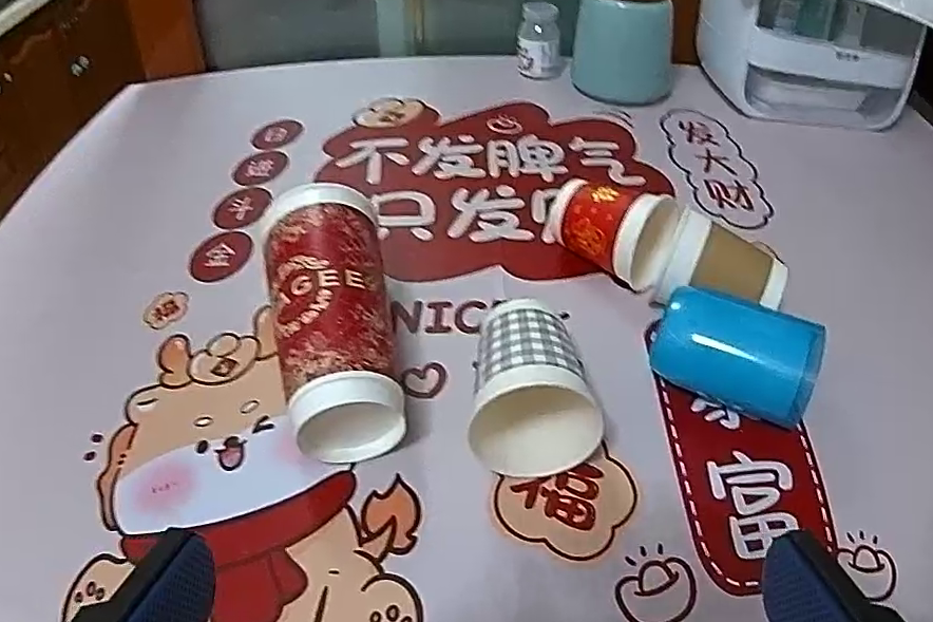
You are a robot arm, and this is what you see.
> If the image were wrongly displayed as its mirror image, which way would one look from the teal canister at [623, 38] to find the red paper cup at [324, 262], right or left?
right
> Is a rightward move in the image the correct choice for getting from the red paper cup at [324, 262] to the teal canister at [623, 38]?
yes
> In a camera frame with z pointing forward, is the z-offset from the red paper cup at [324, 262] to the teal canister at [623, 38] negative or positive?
positive
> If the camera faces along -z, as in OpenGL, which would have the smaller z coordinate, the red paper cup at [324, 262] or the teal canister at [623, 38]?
the teal canister
